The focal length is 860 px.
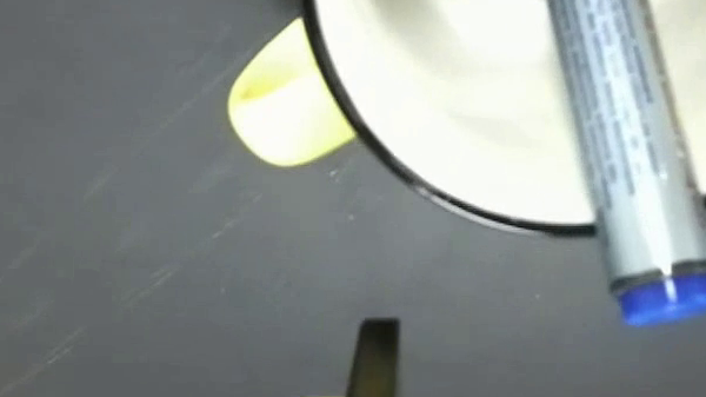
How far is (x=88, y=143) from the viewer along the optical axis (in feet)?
0.843

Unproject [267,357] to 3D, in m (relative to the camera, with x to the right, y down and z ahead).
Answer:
(-0.029, 0.054, 0.294)

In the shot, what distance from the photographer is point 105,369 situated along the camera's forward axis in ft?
0.991

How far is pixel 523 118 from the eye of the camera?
0.149m

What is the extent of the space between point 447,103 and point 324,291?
0.463 feet

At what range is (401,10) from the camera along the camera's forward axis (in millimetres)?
144

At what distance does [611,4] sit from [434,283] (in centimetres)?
14.8

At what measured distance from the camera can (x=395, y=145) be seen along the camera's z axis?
0.479 feet

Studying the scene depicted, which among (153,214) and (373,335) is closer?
(373,335)

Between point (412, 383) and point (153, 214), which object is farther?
point (412, 383)

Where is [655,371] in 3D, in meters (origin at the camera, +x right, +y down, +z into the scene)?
(0.104, 0.060, 0.286)

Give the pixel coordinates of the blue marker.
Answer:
(617, 83)

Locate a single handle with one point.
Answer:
(288, 105)

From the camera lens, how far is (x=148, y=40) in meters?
0.239

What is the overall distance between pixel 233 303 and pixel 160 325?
0.089ft

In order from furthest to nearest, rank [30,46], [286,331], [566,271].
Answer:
[286,331] → [566,271] → [30,46]

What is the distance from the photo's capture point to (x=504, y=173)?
0.486 ft

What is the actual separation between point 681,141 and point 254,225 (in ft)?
0.511

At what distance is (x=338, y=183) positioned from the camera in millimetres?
257
